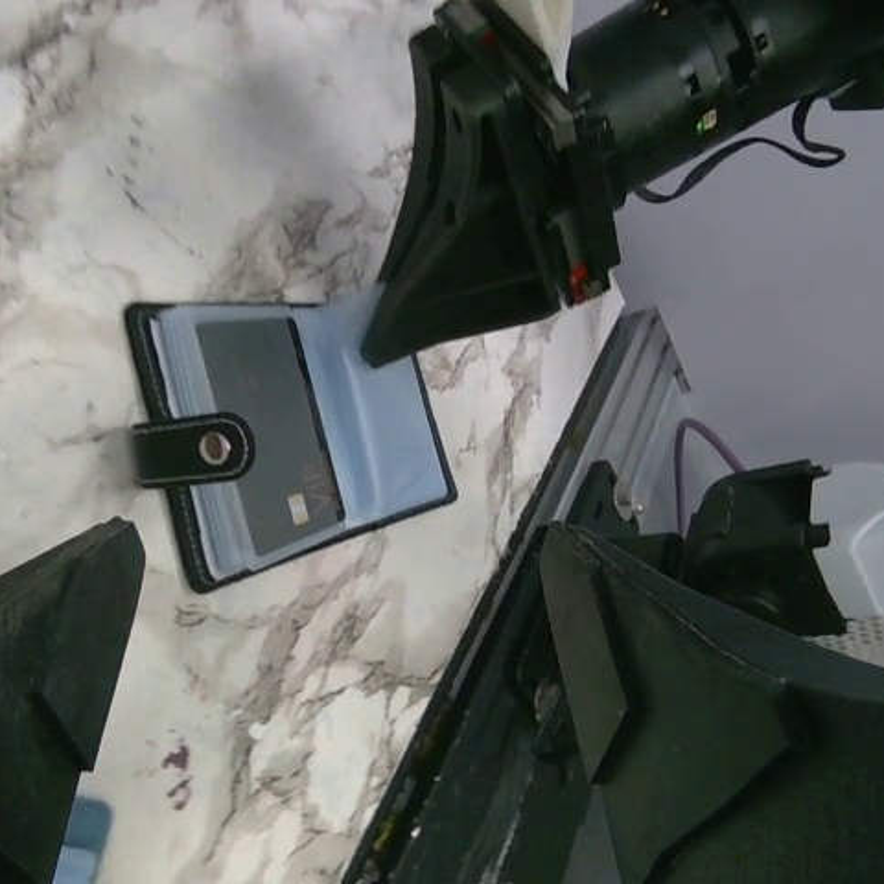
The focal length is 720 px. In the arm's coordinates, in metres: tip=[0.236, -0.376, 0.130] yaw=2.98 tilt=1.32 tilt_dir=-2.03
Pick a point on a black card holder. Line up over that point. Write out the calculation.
Black card holder: at (172, 468)
Where the gripper would land: (74, 589)
Offset right in the image ≈ 0.019 m
Offset up in the image ≈ 0.039 m
Image right, in the arm's axes = (cos(yaw), sin(yaw)) = (cos(2.98), sin(2.98)) = (-0.987, 0.161)
Image up, in the arm's axes = (-sin(yaw), cos(yaw)) = (-0.161, -0.987)
Move = offset right × image right + offset up × image up = 0.019 × (-0.987, 0.161) + 0.039 × (-0.161, -0.987) = (-0.025, -0.035) m
Target = tip + move = (0.236, -0.376) + (-0.025, -0.035) = (0.211, -0.411) m
Distance to move = √((-0.025)² + (-0.035)²) = 0.043 m
Already lined up (within 0.02 m)? 0.043 ≥ 0.02, so no
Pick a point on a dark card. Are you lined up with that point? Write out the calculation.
Dark card: at (253, 358)
Where the gripper would land: (74, 589)
Offset right in the image ≈ 0.050 m
Offset up in the image ≈ 0.089 m
Image right, in the arm's axes = (cos(yaw), sin(yaw)) = (cos(2.98), sin(2.98)) = (-0.987, 0.161)
Image up, in the arm's axes = (-sin(yaw), cos(yaw)) = (-0.161, -0.987)
Move = offset right × image right + offset up × image up = 0.050 × (-0.987, 0.161) + 0.089 × (-0.161, -0.987) = (-0.064, -0.080) m
Target = tip + move = (0.236, -0.376) + (-0.064, -0.080) = (0.172, -0.456) m
Distance to move = √((-0.064)² + (-0.080)²) = 0.102 m
Lined up (within 0.02 m)? 0.102 ≥ 0.02, so no
